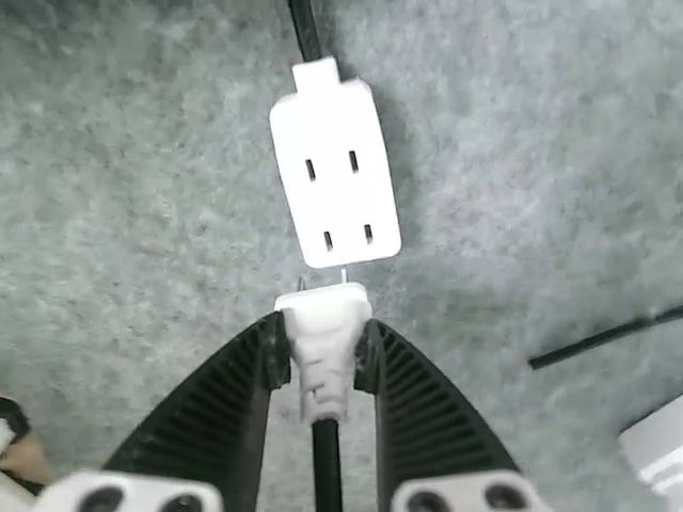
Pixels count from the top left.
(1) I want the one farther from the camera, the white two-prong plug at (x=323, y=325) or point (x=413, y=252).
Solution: Point (x=413, y=252).
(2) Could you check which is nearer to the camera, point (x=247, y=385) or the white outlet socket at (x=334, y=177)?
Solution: Point (x=247, y=385).
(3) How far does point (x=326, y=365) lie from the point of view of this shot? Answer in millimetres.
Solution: 116 mm.
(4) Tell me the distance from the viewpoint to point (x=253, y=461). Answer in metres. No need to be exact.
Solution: 0.09 m.
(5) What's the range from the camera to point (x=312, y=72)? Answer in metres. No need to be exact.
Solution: 0.12 m.
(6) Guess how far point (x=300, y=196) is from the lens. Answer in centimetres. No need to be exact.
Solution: 13 cm.
